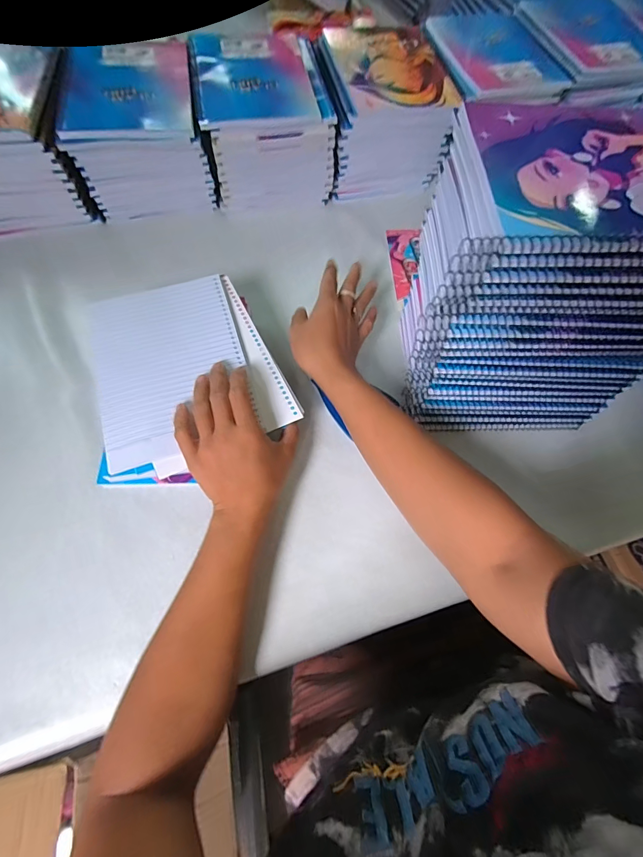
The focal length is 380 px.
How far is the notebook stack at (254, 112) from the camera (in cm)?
53.5
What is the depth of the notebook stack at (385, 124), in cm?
55.9
